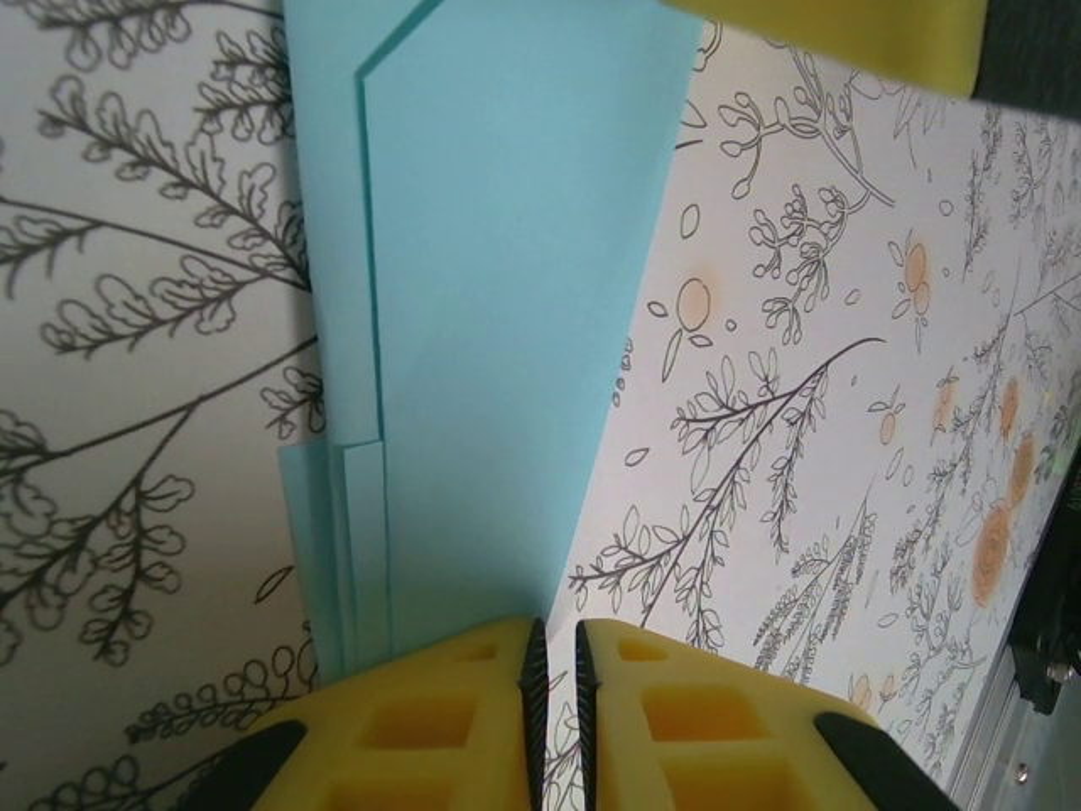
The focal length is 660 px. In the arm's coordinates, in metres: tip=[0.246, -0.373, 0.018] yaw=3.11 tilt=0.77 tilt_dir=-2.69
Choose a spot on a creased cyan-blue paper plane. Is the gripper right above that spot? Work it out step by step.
Creased cyan-blue paper plane: pixel (485, 142)
Where the gripper would land: (536, 635)
Offset right in the image: about -0.009 m
Offset up in the image: about 0.068 m
Image right, in the arm's axes = (cos(yaw), sin(yaw)) = (cos(3.11), sin(3.11)) = (-1.000, 0.032)
Image up, in the arm's axes = (-sin(yaw), cos(yaw)) = (-0.032, -1.000)
Move = offset right * image right + offset up * image up = -0.009 * (-1.000, 0.032) + 0.068 * (-0.032, -1.000) = (0.007, -0.068) m
New position = tip + move = (0.246, -0.373) + (0.007, -0.068) = (0.253, -0.441) m
Distance to move = sqrt(0.007^2 + (-0.068)^2) = 0.068 m
Lined up (within 0.02 m)? 0.068 >= 0.02, so no
